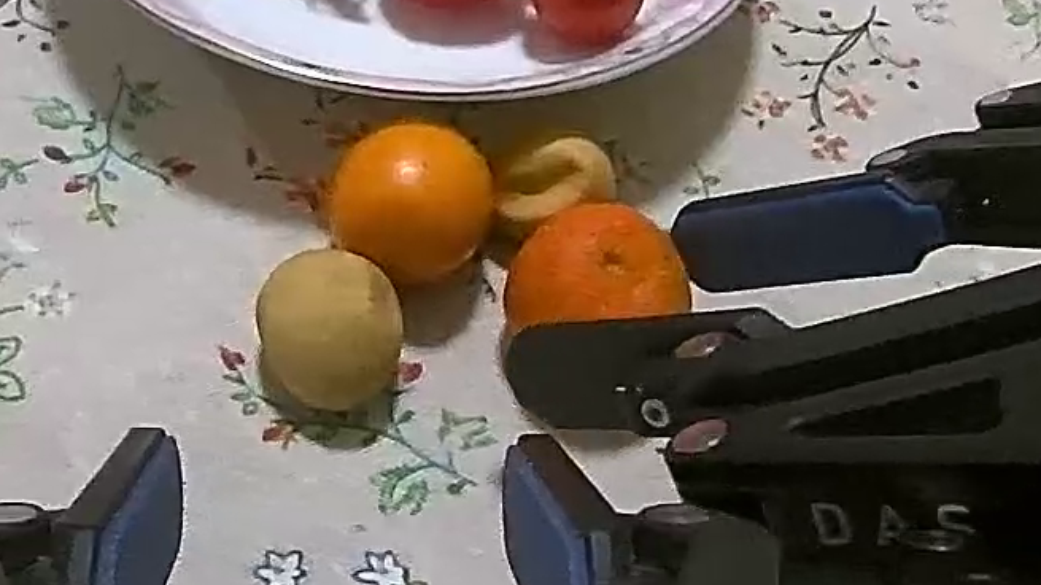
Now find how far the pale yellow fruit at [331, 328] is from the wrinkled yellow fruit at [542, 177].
57 mm
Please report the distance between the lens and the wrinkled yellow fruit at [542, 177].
Depth: 239 mm.
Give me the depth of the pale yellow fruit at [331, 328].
The pale yellow fruit at [331, 328] sits about 212 mm away.
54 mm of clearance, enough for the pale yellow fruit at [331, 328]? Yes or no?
Yes
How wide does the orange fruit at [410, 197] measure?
It measures about 32 mm.
